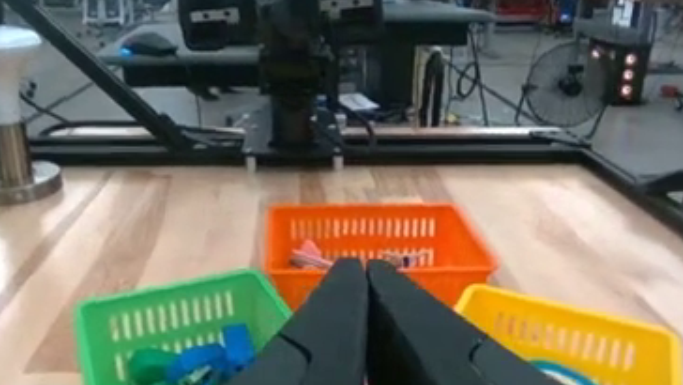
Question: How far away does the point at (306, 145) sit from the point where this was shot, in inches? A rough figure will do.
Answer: 30 inches, roughly.

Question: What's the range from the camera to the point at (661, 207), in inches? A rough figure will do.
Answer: It's about 25 inches away.

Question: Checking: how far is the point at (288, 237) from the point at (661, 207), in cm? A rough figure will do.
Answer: 39 centimetres or so.

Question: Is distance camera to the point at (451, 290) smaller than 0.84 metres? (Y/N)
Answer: Y.

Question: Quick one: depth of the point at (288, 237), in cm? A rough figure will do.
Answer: The point at (288, 237) sits about 48 centimetres away.

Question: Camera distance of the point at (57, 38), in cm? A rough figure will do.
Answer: 69 centimetres.

